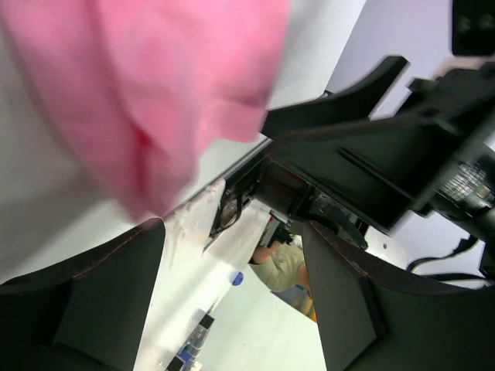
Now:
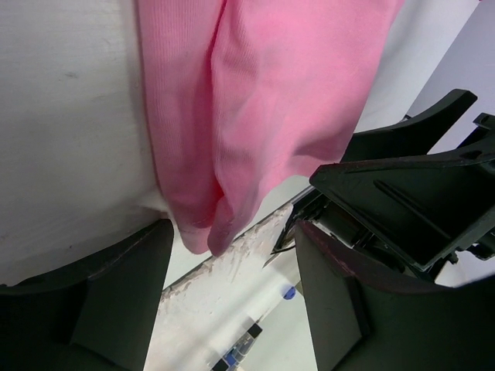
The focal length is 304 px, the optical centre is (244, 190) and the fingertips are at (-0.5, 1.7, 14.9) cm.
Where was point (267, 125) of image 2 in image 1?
[177, 63]
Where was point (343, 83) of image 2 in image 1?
[253, 30]
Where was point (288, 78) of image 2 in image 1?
[190, 12]
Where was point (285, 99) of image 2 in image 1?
[190, 41]
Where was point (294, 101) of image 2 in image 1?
[202, 48]
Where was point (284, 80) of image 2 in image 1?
[185, 14]
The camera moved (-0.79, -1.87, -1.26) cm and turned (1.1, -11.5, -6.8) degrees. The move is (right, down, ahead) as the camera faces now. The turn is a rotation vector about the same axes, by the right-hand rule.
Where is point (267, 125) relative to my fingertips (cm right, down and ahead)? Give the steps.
Same point in image 1: (177, 63)
Lens distortion: small
Without the rotation = (177, 63) rotated by (-1.1, 11.5, 6.8) degrees = (254, 69)
Shift in y = 69 - 125 = -56 px
Pixels from centre = 69 - 190 = -121 px
Depth = (focal length × move down - pixels from centre × move ahead) / shift = (304 × (-1.87) - (-121) × (-1.26)) / (-56) = (-568.48 - 152.46) / (-56) = -720.94 / (-56) = 12.9 cm
Right of the camera = (x - centre x) × depth / focal length = (267 - 244) × 12.9 / 304 = 1.0 cm
Down from the camera = (y - centre y) × depth / focal length = (125 - 190) × 12.9 / 304 = -2.8 cm
Offset = (right, down, depth) - fingertips = (1.0, -2.8, 12.9) - (-0.5, 1.7, 14.9) = (1.5, -4.5, -2.0) cm
If I closed now, would that point be between the fingertips? no
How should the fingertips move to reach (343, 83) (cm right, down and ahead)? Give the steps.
Same point in image 1: (253, 30)
Lens distortion: small
Without the rotation = (253, 30) rotated by (-1.1, 11.5, 6.8) degrees = (334, 38)
Shift in y = 38 - 83 = -45 px
Pixels from centre = 38 - 190 = -152 px
Depth = (focal length × move down - pixels from centre × move ahead) / shift = (304 × (-1.87) - (-152) × (-1.26)) / (-45) = (-568.48 - 191.52) / (-45) = -760 / (-45) = 16.9 cm
Right of the camera = (x - centre x) × depth / focal length = (343 - 244) × 16.9 / 304 = 5.5 cm
Down from the camera = (y - centre y) × depth / focal length = (83 - 190) × 16.9 / 304 = -5.9 cm
Offset = (right, down, depth) - fingertips = (5.5, -5.9, 16.9) - (-0.5, 1.7, 14.9) = (6.0, -7.6, 2.0) cm
If I closed now, would that point be between the fingertips? no
